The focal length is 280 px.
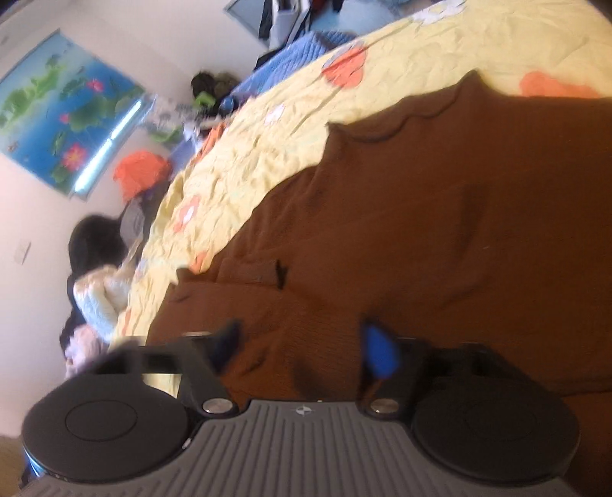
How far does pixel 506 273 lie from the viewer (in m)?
0.109

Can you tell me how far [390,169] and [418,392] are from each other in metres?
0.171

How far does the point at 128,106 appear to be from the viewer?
1.909 metres

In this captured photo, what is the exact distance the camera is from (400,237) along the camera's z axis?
16.4 centimetres

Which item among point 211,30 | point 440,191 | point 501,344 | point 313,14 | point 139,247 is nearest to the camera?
point 501,344

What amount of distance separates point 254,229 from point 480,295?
0.220 m

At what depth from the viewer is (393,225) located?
172 mm

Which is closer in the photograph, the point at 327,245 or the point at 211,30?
the point at 327,245

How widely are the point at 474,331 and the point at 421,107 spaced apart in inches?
7.28

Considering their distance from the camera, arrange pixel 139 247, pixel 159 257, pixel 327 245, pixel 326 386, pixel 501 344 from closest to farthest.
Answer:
pixel 501 344 → pixel 326 386 → pixel 327 245 → pixel 159 257 → pixel 139 247

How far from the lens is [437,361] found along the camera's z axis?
75 mm

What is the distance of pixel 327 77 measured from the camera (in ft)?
1.251

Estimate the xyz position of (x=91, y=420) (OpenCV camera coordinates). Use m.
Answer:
(-0.045, 0.035, 0.041)

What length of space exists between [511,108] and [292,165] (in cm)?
23.7

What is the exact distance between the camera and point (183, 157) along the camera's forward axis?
109.7cm

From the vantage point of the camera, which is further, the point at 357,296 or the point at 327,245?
the point at 327,245

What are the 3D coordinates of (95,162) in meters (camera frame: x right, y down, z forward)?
(-1.628, -0.735, 1.716)

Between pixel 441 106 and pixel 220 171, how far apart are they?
41.5 cm

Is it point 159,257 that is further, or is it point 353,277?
point 159,257

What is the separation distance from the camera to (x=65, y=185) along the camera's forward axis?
1.536 metres

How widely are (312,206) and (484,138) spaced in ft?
0.482

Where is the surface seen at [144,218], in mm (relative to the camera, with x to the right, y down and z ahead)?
(-534, -129, 856)

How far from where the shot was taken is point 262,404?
0.188 ft
